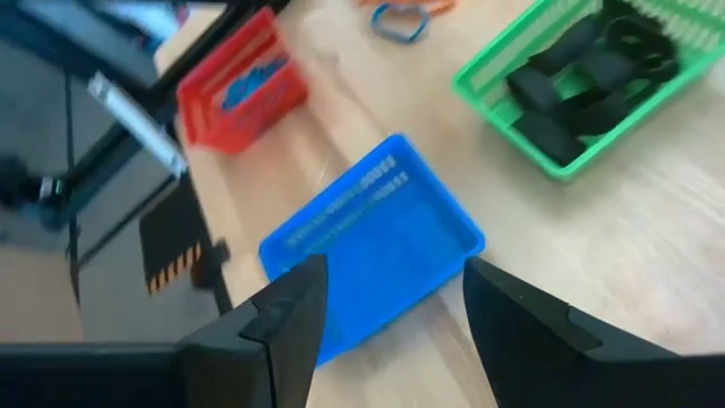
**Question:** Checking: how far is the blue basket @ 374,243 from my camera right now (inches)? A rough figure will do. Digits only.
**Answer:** 13

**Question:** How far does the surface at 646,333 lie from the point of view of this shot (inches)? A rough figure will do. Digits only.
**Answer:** 9

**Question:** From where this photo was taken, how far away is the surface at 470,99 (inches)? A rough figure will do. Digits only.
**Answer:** 10

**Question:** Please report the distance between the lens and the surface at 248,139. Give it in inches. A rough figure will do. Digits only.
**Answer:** 17

